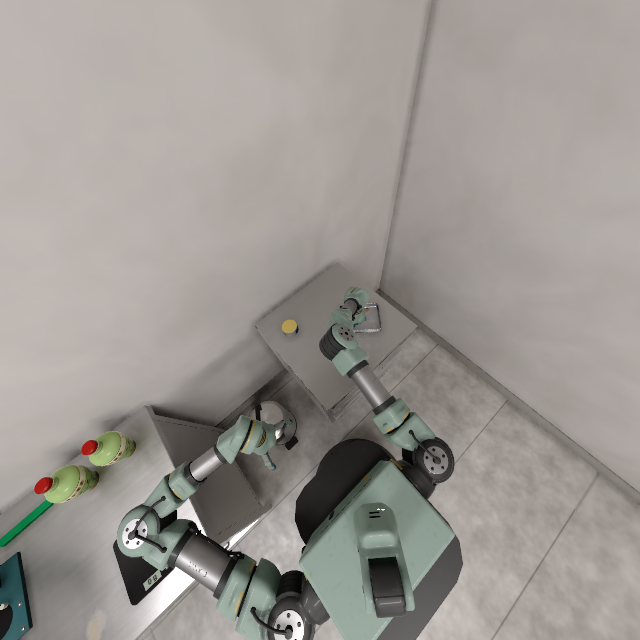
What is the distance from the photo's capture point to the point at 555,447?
1.689m

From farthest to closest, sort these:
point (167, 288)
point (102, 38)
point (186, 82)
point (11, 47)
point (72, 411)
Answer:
point (72, 411) → point (167, 288) → point (186, 82) → point (102, 38) → point (11, 47)

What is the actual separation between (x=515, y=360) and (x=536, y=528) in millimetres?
994

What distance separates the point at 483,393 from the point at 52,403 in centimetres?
237.2

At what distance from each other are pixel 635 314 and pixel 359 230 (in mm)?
1183

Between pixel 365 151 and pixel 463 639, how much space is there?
2473 mm

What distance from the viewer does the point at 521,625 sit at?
1.340 m

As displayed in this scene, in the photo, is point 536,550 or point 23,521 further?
point 536,550

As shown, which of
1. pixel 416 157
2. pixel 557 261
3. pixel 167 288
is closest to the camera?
pixel 167 288

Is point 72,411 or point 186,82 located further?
point 72,411

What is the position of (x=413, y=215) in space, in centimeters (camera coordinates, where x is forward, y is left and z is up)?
(146.4, -53.8, 60.1)

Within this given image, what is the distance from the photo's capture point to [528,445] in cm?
170.8

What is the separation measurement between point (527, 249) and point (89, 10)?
1470 mm

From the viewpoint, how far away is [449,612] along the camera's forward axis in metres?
1.387

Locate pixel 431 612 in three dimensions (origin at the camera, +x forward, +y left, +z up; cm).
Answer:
(59.4, -26.0, -68.2)

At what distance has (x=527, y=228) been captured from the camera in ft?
3.440

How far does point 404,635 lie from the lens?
1.907 feet

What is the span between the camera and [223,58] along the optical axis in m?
0.590

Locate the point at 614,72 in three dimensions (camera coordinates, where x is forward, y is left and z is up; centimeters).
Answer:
(66.0, -76.3, 64.2)

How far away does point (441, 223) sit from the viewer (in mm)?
1353

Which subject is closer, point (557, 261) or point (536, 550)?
point (557, 261)

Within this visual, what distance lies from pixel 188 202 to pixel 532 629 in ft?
8.312

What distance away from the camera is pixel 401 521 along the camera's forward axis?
20.44 inches
